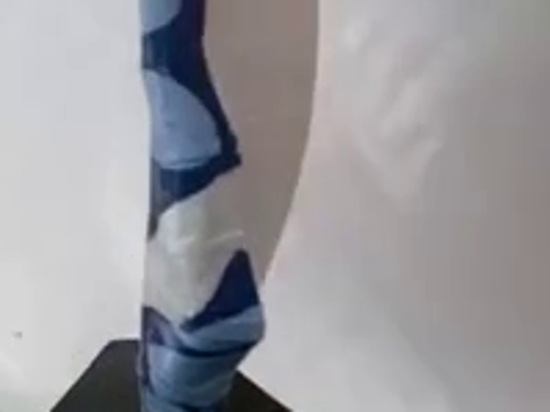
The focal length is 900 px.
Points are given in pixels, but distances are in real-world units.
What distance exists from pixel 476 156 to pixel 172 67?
22.9 cm

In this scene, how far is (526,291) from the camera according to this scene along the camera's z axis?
0.274 meters

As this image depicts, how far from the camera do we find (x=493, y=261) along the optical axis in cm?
28.0

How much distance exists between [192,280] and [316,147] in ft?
0.828

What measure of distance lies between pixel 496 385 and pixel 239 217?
0.728ft

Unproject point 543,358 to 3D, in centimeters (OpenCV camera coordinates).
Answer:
(7.2, 4.3, 26.9)

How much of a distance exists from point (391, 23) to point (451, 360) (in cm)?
10.9

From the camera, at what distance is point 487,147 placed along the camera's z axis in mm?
285

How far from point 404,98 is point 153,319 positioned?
0.791ft

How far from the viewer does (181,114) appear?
0.221ft

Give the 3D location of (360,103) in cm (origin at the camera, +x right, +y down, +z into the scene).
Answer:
(2.6, -3.4, 31.1)

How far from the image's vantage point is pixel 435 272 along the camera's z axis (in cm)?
29.0

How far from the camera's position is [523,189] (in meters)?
0.277

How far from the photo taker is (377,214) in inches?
11.93

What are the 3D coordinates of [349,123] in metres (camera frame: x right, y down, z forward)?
(0.023, -0.028, 0.313)

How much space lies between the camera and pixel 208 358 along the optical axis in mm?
70

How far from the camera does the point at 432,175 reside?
294 mm
